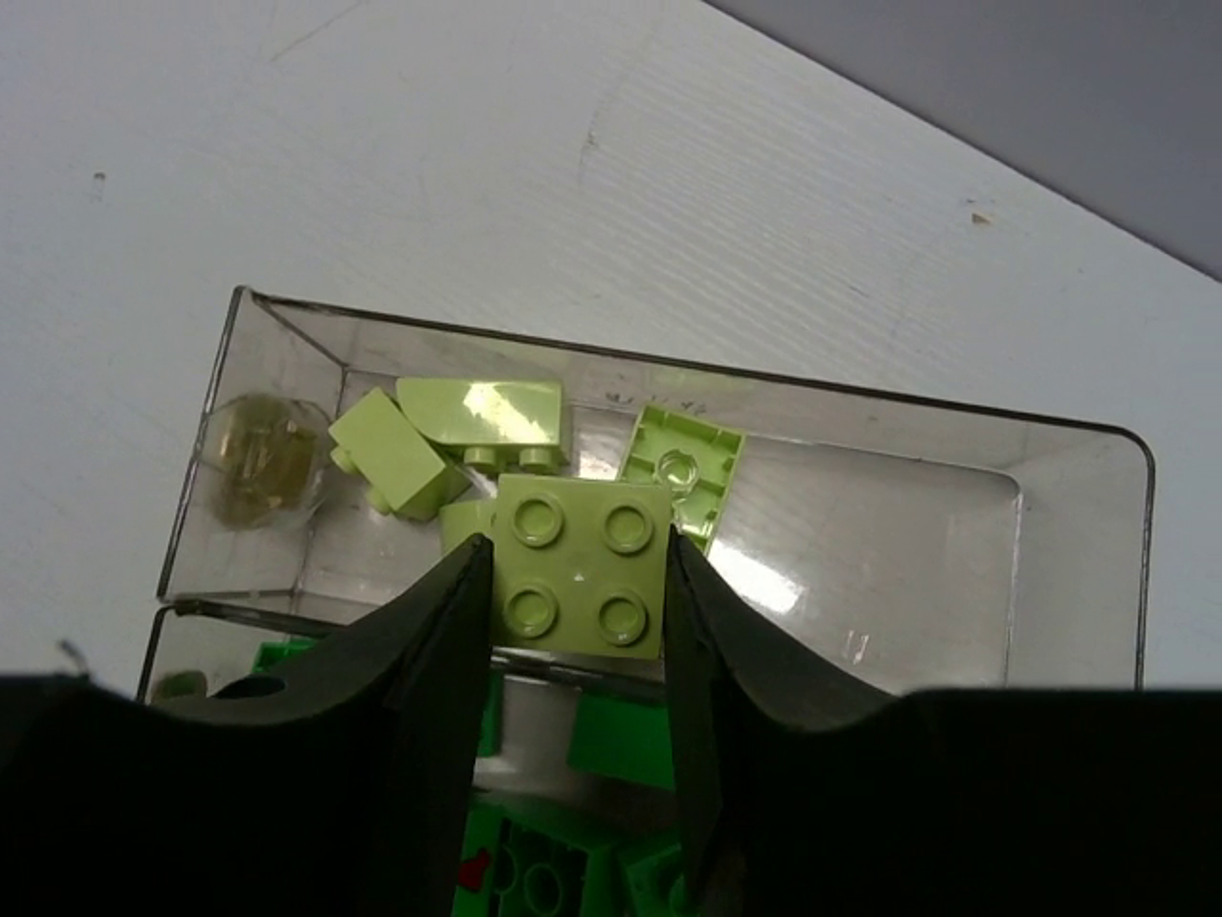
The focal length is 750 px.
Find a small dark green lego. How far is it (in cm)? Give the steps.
Location: (621, 736)
Opposite edges: (619, 777), (633, 704)
Apparent size = √((633 − 619)² + (777 − 704)²) = 74 px
Actual size ≈ 1.9 cm
Depth = focal length × actual size ÷ apparent size = 750 × 1.9 ÷ 74 = 19.3 cm
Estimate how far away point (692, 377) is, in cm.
18.8
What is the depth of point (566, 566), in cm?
13.5
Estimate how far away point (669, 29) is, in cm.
26.1
